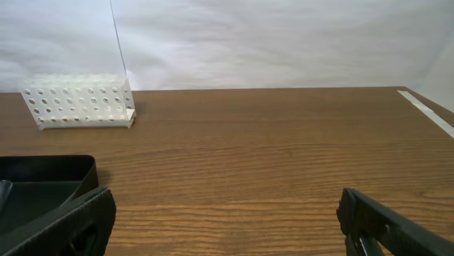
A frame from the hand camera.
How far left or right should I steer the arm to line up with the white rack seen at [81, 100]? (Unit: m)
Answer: left 0.291 m
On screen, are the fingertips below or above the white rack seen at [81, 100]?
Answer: below
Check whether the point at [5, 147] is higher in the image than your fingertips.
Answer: yes
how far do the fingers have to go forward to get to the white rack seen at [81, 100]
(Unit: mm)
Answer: roughly 302 mm
